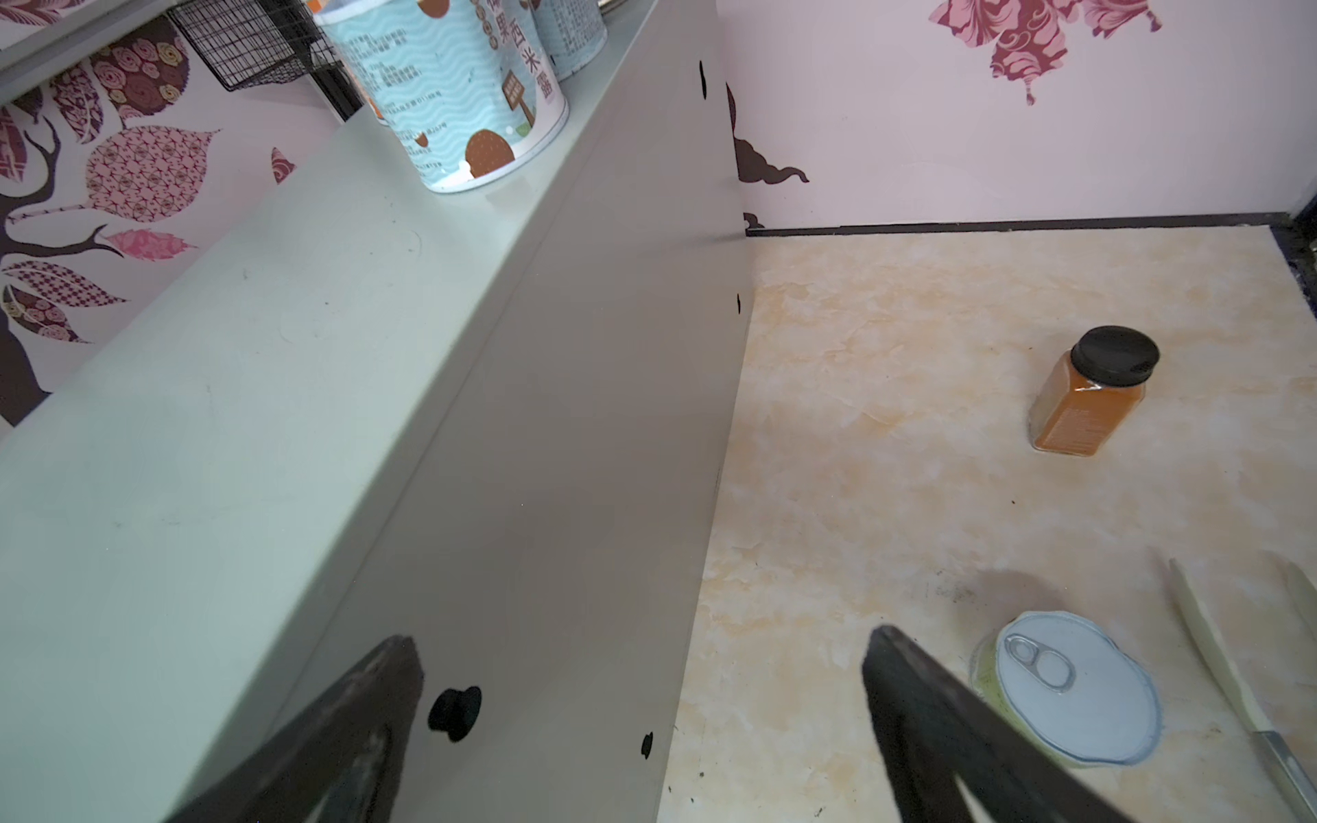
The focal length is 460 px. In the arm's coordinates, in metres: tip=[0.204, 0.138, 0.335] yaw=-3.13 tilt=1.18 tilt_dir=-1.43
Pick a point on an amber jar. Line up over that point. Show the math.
Amber jar: at (1090, 392)
Spot straight below the gripper: (769, 757)
Offset right in the picture ≈ 0.270 m
Offset up in the picture ≈ 0.186 m
Picture right, in the arm's axes = (cos(yaw), sin(yaw)) = (cos(-3.13), sin(-3.13)) = (-1.000, -0.012)
Picture up, in the arm's axes = (-sin(yaw), cos(yaw)) = (0.012, -1.000)
Move = offset right * picture right + offset up * picture up = 0.270 * (-1.000, -0.012) + 0.186 * (0.012, -1.000) = (-0.268, -0.189) m
Goal = tip + move = (0.204, 0.138) + (-0.268, -0.189) = (-0.064, -0.051) m
Length of the move = sqrt((-0.268)^2 + (-0.189)^2) = 0.328 m
Lined up to begin with (within 0.02 m)? 0.328 >= 0.02, so no
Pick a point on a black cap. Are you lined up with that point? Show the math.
Black cap: at (1113, 355)
Spot straight below the gripper: (769, 757)
Offset right in the picture ≈ 0.282 m
Offset up in the picture ≈ 0.198 m
Picture right, in the arm's axes = (cos(yaw), sin(yaw)) = (cos(-3.13), sin(-3.13)) = (-1.000, -0.012)
Picture up, in the arm's axes = (-sin(yaw), cos(yaw)) = (0.012, -1.000)
Move = offset right * picture right + offset up * picture up = 0.282 * (-1.000, -0.012) + 0.198 * (0.012, -1.000) = (-0.280, -0.201) m
Goal = tip + move = (0.204, 0.138) + (-0.280, -0.201) = (-0.076, -0.063) m
Length of the move = sqrt((-0.280)^2 + (-0.201)^2) = 0.345 m
Lined up (within 0.02 m)? 0.345 >= 0.02, so no
